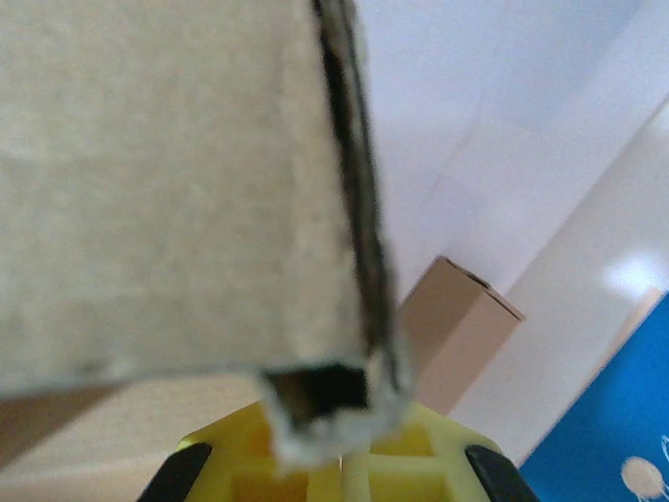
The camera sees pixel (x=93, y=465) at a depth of 24.0 cm.
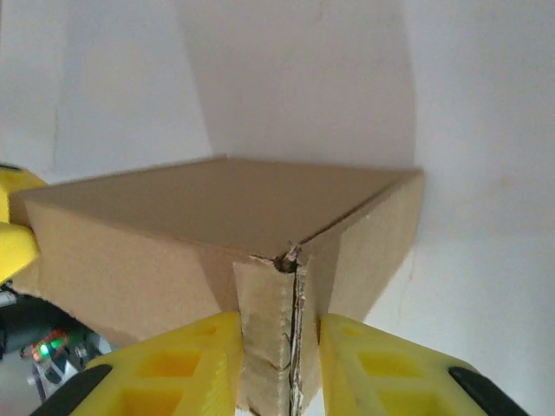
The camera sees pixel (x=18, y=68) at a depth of 50.0 cm.
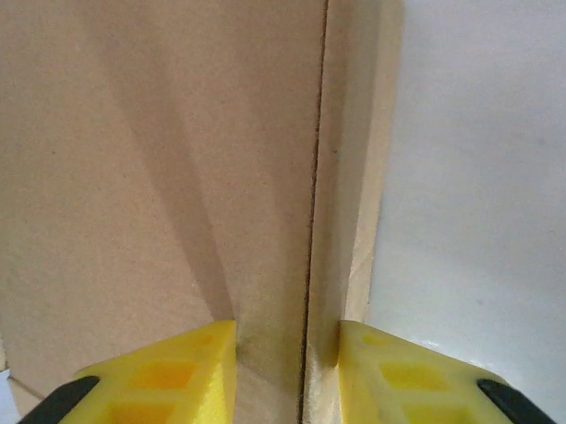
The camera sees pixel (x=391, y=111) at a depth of 10.8 cm.
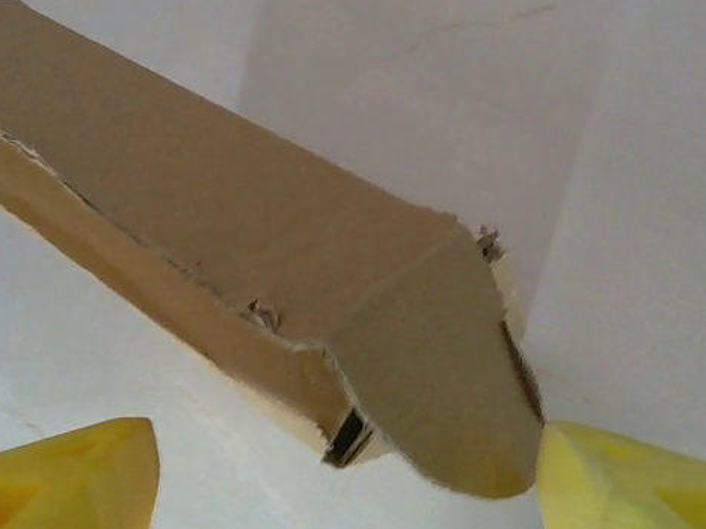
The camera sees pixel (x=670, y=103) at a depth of 24.6 cm.
